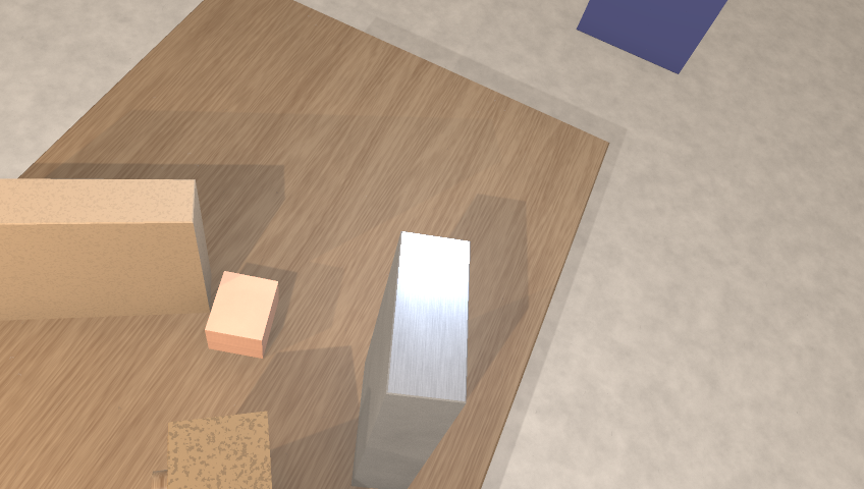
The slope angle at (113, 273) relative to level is 90 degrees.
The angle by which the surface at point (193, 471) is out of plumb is 90 degrees.
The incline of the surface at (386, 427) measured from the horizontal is 90 degrees.
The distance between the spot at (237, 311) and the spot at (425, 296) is 24 cm.
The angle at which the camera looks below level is 56 degrees.
